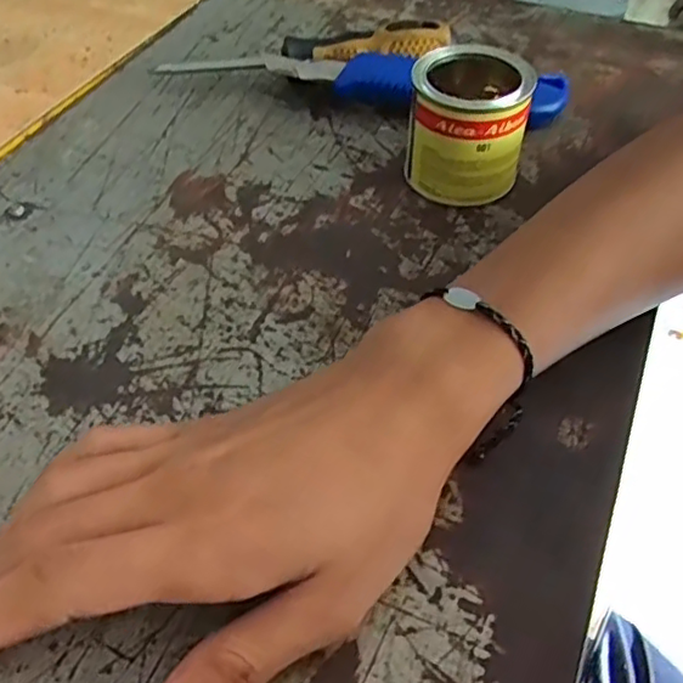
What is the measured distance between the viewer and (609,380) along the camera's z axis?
0.896 feet

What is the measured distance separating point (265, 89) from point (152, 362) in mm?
216

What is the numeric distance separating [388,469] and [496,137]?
18.3 centimetres

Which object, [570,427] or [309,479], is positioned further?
[570,427]

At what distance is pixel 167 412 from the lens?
0.913 feet

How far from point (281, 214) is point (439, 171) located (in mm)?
81

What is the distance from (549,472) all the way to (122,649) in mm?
157

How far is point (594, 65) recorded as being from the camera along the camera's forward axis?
0.448 meters

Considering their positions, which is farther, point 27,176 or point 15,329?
point 27,176

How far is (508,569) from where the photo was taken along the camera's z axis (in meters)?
0.238

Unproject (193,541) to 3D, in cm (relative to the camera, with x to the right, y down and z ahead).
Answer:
(-4.0, 5.5, 19.3)

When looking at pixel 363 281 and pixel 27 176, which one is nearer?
pixel 363 281

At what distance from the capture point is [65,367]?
29.4 cm

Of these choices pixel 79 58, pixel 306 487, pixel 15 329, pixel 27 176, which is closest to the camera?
pixel 306 487

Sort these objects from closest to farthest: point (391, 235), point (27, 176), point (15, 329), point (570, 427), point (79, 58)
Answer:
point (570, 427), point (15, 329), point (391, 235), point (27, 176), point (79, 58)

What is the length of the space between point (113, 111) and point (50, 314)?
162 millimetres

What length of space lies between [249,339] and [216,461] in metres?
0.094

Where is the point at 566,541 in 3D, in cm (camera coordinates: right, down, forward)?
(7.8, 6.9, 24.6)

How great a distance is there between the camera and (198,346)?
0.300 metres

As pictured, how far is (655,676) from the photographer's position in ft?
1.705

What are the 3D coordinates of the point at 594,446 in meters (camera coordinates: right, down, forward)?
(0.095, 0.039, 0.265)

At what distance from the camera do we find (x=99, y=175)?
37.9 centimetres

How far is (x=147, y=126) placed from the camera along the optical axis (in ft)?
1.337
